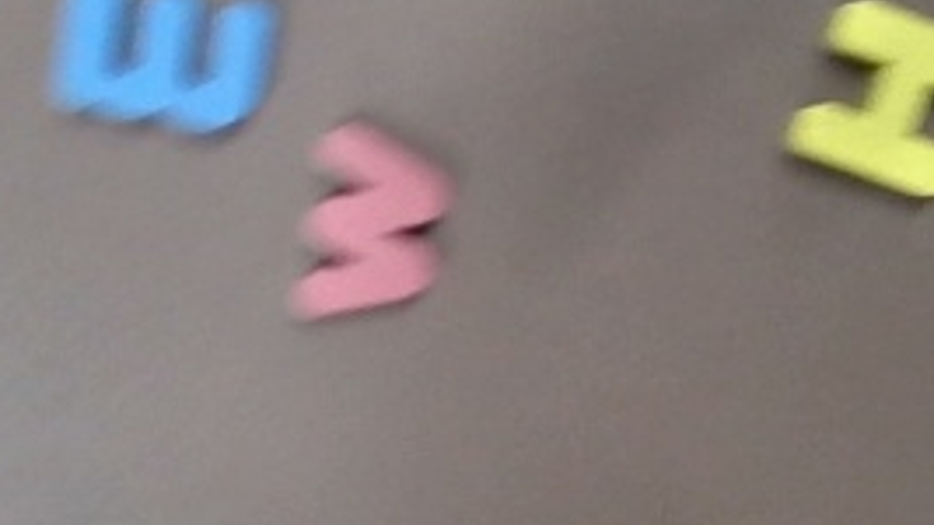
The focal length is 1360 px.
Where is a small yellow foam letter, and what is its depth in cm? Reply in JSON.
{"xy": [918, 57], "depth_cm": 25.0}
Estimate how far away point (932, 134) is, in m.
0.260
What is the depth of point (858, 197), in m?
0.262
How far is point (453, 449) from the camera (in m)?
0.269
